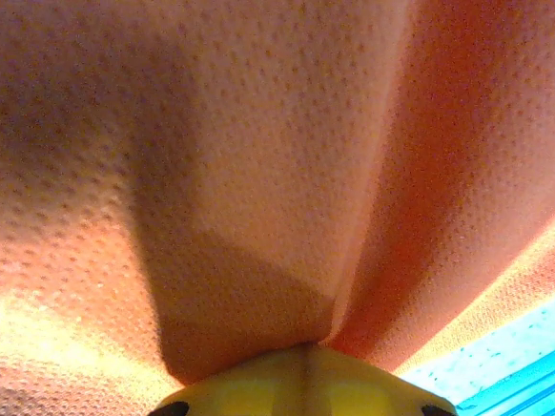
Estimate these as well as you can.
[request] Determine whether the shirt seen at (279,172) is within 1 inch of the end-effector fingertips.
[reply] Nope
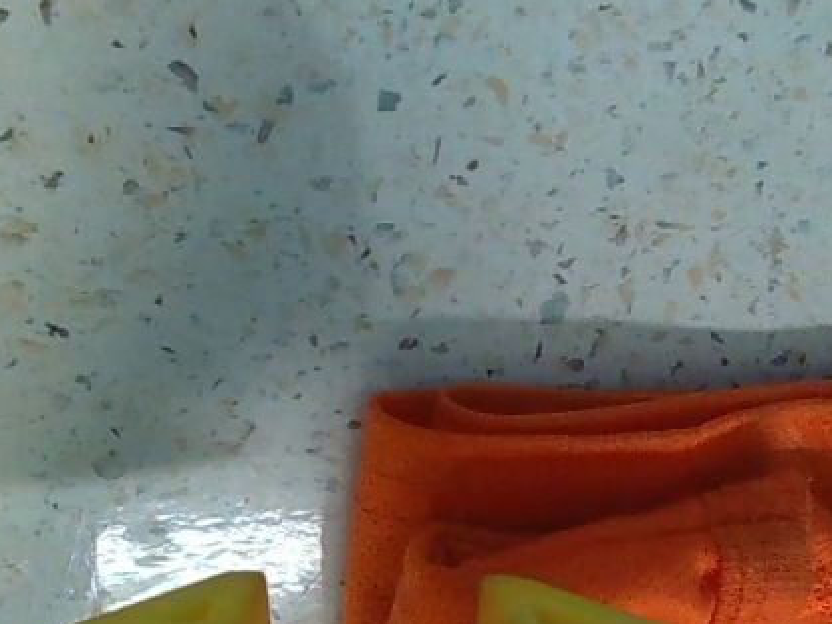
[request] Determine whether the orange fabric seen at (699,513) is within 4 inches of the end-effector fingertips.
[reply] Yep
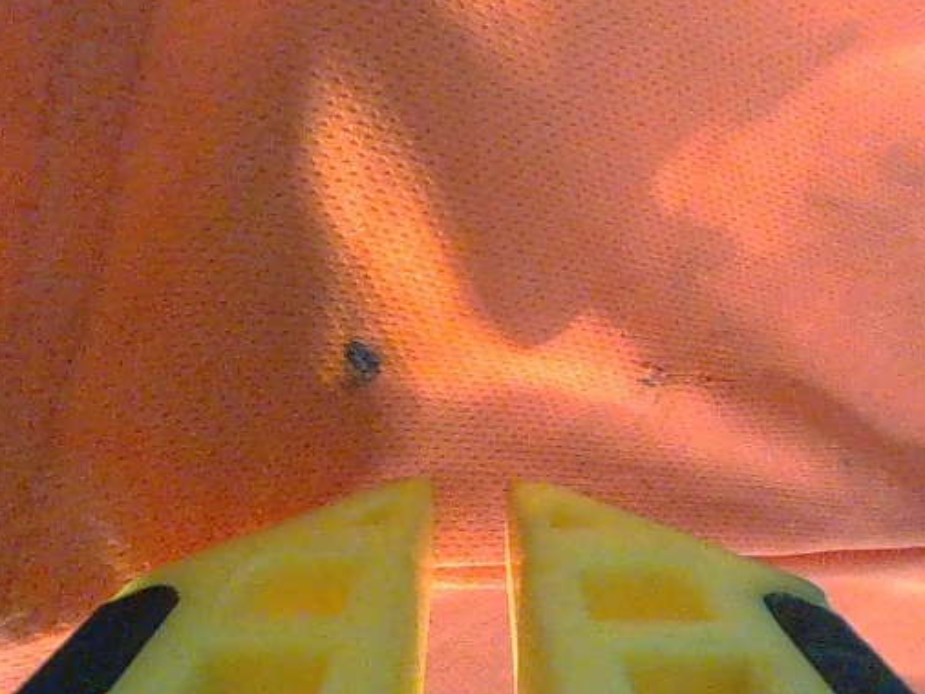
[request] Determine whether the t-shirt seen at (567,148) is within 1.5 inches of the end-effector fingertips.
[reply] Nope
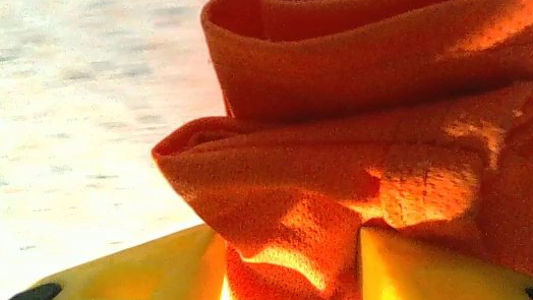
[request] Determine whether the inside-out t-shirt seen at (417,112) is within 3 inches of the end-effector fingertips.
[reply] Yep
